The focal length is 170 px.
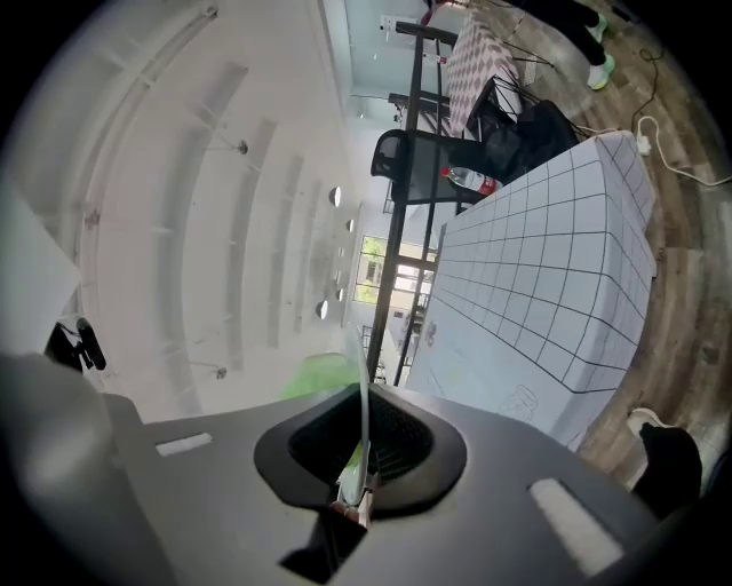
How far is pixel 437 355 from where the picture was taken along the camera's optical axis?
26.55 inches

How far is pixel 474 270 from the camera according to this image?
20.67 inches

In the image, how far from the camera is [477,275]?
50.2 centimetres

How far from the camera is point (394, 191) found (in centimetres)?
79.5

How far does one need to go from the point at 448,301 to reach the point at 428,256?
460mm

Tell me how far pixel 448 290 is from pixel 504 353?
39.2cm

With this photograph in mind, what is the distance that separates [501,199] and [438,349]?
23.18 inches

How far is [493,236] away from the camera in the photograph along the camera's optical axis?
1.427ft

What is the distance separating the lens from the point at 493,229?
0.435 meters

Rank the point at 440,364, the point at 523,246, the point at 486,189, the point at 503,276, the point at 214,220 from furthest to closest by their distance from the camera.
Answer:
the point at 214,220, the point at 440,364, the point at 486,189, the point at 503,276, the point at 523,246

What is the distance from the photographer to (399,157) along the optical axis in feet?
2.434

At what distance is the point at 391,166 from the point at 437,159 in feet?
0.801

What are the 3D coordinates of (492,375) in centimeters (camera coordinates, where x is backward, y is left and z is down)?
(-34.6, -30.5, 19.6)

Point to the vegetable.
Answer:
(316, 372)

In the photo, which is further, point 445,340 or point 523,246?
point 445,340

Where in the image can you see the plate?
[365,425]

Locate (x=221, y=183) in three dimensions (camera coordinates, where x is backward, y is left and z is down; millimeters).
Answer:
(-1960, 2292, -1762)

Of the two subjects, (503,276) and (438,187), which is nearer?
(503,276)

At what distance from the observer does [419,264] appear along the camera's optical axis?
1007 millimetres

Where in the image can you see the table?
(550,286)
